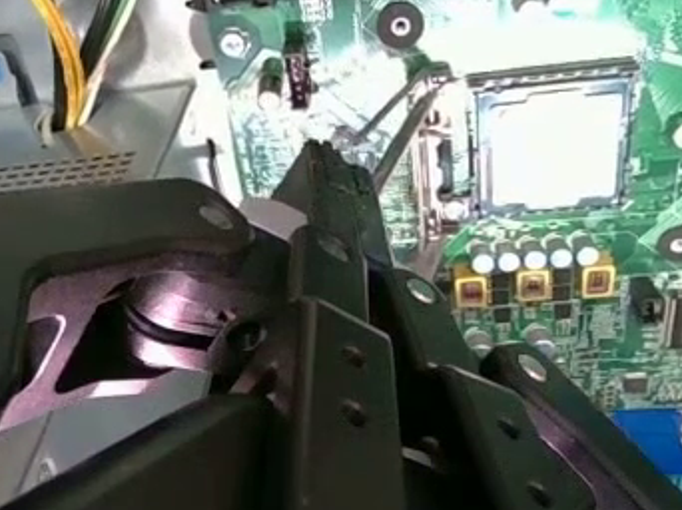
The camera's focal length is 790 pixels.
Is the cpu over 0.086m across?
no

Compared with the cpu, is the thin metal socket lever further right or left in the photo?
left

